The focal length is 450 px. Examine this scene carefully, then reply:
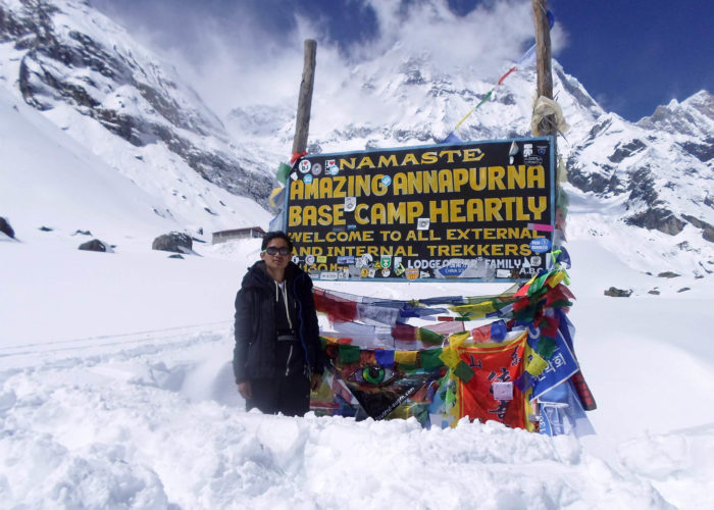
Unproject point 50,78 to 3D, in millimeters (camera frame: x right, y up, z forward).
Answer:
(-44152, 25492, 64125)

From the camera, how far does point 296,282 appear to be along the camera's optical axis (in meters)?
3.34

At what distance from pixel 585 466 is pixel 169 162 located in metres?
72.4

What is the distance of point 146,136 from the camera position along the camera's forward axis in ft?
230

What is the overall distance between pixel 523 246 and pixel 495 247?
0.24 metres

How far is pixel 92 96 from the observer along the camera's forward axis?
6700 cm

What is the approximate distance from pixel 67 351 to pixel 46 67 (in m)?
79.5

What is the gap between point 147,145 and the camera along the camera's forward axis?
222ft

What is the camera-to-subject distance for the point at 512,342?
12.1 ft

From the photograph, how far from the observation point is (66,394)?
7.40 ft

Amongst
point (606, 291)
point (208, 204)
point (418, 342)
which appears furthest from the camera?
point (208, 204)

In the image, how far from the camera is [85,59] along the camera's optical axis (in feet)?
238

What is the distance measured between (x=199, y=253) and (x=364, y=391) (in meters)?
27.6

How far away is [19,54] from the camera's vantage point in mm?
64188

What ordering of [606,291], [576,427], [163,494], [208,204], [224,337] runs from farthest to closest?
[208,204], [606,291], [224,337], [576,427], [163,494]

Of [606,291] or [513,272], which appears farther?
[606,291]

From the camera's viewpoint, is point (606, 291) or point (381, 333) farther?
point (606, 291)

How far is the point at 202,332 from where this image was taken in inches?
228

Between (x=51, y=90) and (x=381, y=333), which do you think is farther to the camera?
(x=51, y=90)

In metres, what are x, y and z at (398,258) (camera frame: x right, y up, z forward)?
(0.40, -0.03, 4.32)

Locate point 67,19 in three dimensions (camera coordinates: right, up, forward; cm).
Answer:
(-4977, 4047, 7662)

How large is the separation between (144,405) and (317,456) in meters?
0.98

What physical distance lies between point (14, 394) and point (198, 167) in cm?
7947
